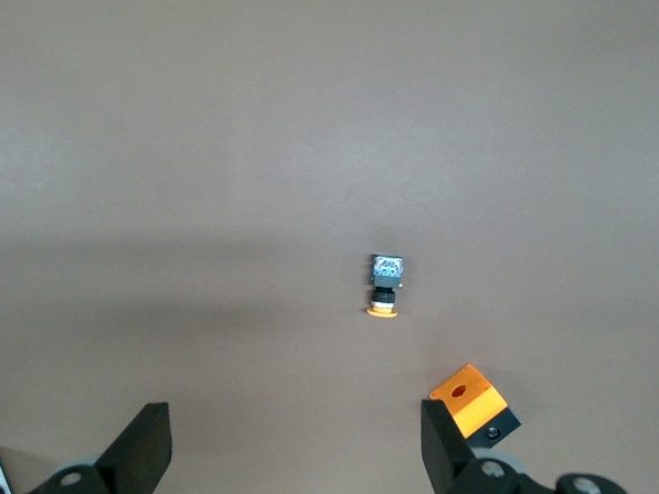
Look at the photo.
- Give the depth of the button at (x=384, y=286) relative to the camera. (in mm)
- 542 millimeters
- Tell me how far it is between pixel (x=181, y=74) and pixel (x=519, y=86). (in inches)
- 17 inches
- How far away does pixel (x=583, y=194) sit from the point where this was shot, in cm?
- 57 centimeters
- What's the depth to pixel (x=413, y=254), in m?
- 0.56 meters
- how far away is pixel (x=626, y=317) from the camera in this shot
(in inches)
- 23 inches
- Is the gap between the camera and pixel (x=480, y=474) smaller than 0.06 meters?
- no
